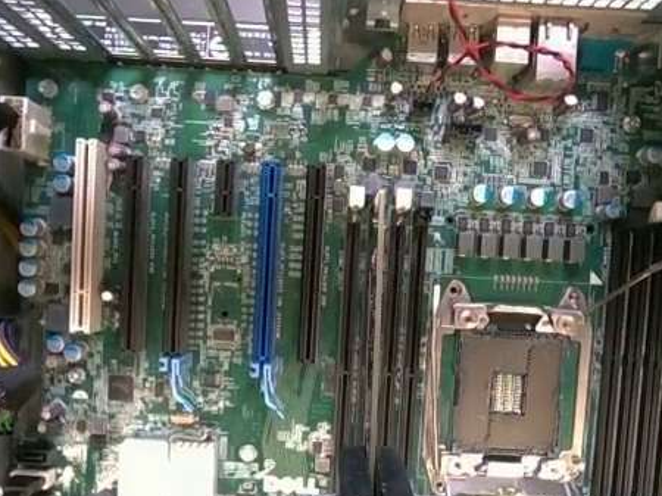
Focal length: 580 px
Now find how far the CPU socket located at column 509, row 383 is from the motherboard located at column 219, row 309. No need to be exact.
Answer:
roughly 0.14 m
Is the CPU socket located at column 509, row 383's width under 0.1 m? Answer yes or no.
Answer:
Yes
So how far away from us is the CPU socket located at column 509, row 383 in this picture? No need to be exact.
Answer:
Estimated at 0.27 m.
